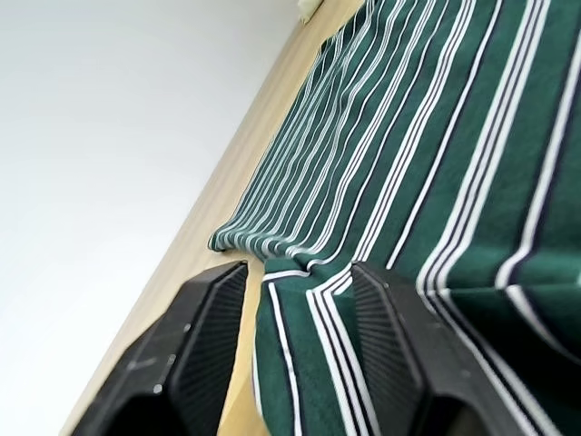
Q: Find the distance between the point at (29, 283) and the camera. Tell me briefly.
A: About 47 cm.
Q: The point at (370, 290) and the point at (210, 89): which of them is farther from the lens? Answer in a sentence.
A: The point at (210, 89) is deeper.
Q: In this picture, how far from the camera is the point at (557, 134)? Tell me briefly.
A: 10 cm or so.
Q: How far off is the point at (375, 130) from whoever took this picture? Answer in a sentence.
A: The camera is 19 cm from the point at (375, 130).
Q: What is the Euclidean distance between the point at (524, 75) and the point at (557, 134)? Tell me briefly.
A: Estimated: 4 cm.
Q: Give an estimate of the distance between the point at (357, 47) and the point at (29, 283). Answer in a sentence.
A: They're about 62 cm apart.
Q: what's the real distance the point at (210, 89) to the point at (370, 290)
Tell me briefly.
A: Close to 70 cm.
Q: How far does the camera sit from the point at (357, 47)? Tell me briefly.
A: Close to 31 cm.
